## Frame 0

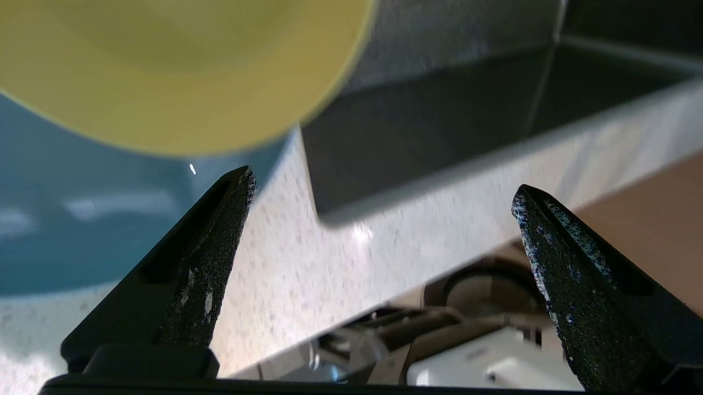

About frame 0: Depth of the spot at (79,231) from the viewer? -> 16.7 cm
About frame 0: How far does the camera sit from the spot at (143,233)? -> 18.4 cm
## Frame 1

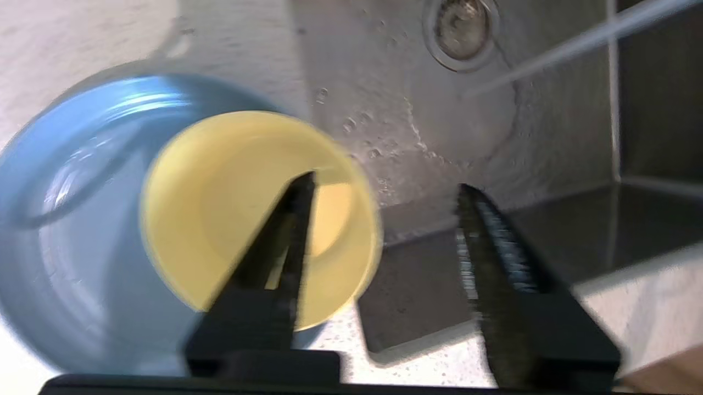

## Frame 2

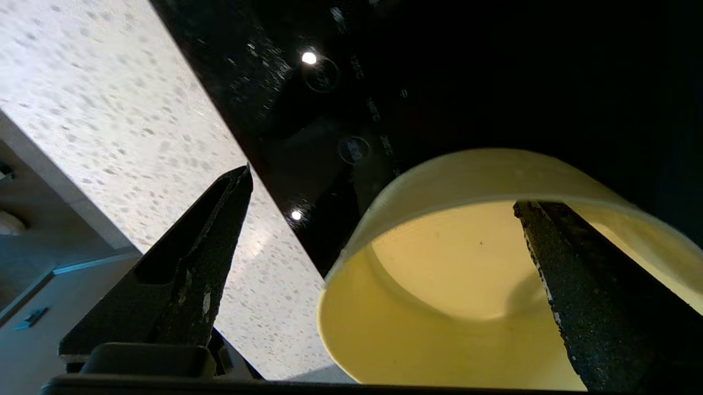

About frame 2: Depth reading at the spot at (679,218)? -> 15.6 cm
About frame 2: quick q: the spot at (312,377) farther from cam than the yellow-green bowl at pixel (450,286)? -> Yes
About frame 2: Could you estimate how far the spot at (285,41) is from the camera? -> 12.9 cm
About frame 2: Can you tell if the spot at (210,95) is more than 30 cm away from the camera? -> No
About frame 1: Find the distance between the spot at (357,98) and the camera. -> 47.4 cm
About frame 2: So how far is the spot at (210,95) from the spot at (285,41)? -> 3.9 cm
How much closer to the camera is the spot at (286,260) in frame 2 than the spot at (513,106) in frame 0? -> 15.4 cm
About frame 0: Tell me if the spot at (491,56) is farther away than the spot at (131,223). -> Yes
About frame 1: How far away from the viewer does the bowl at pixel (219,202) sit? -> 22.3 cm
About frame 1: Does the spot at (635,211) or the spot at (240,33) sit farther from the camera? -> The spot at (635,211)
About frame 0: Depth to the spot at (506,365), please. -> 43.3 cm
